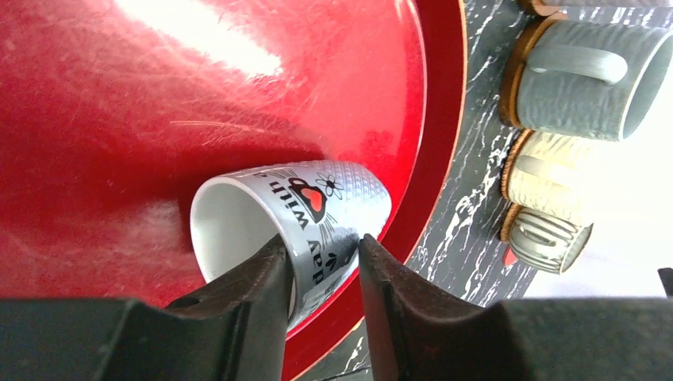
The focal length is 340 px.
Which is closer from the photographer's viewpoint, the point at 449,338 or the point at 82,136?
the point at 449,338

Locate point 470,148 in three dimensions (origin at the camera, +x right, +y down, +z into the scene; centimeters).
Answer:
(13.4, -4.3, 32.8)

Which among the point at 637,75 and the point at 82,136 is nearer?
the point at 82,136

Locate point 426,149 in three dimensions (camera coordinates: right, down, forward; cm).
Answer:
(7.3, -3.4, 26.1)

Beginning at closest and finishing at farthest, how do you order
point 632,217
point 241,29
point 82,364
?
point 82,364, point 241,29, point 632,217

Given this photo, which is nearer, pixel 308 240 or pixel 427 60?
pixel 308 240

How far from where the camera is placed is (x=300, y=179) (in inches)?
5.65

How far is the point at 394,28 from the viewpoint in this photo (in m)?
0.200

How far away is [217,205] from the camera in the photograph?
6.36 inches

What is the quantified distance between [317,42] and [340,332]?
203mm

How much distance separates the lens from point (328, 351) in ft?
0.834

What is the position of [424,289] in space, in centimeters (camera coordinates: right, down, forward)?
(2.3, 2.3, 8.2)

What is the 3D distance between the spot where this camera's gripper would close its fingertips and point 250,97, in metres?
0.073

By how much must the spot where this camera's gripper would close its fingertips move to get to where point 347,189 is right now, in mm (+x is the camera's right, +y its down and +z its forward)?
(10, -20, 6)

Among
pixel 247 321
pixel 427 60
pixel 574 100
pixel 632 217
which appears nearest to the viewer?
pixel 247 321

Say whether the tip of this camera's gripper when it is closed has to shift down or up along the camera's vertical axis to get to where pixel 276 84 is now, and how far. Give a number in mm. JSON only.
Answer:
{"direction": "up", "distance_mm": 71}

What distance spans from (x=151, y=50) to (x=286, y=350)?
0.690 feet

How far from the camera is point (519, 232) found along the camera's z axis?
1.466 ft

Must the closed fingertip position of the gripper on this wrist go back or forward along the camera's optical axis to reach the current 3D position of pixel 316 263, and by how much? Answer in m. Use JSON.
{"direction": "back", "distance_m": 0.020}

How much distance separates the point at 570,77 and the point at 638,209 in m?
0.608

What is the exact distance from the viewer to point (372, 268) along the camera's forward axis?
0.326ft

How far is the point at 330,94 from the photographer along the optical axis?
191 millimetres

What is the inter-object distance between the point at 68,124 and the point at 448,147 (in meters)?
0.223

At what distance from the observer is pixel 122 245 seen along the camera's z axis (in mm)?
151

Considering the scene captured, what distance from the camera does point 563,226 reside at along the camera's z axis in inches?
16.54

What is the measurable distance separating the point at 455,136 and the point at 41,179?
0.233 meters

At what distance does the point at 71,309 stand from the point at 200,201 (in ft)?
0.408
